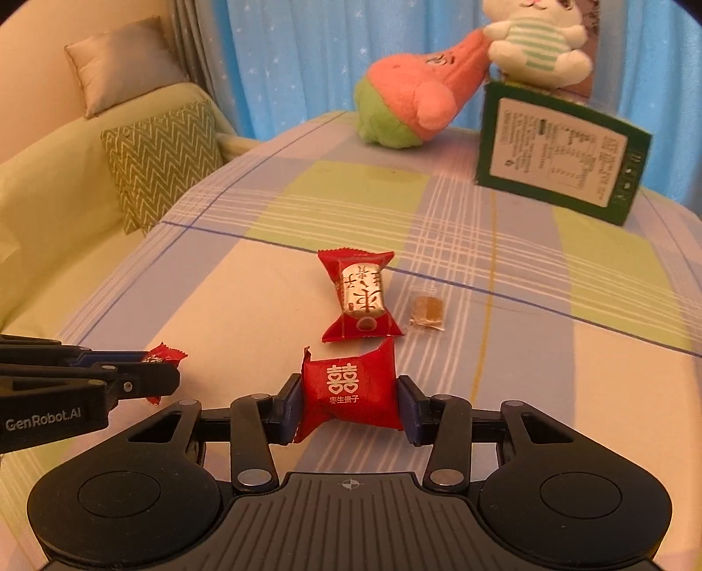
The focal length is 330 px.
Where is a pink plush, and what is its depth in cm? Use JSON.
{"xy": [425, 90], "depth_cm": 33.7}
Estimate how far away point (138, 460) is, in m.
0.054
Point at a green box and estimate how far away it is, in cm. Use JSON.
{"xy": [552, 149], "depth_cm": 27.6}
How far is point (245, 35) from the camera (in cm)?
81.8
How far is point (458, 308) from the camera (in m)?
0.224
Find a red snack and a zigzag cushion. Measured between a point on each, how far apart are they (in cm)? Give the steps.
Red snack: at (354, 270), depth ~ 20.3 cm
Zigzag cushion: at (162, 155), depth ~ 84.5 cm
Offset across the image ~ 74.6 cm
Depth offset = 84.5 - 20.3 = 64.2 cm
Distance = sqrt(offset across the image**2 + depth offset**2) = sqrt(74.6**2 + 64.2**2) = 98.4 cm
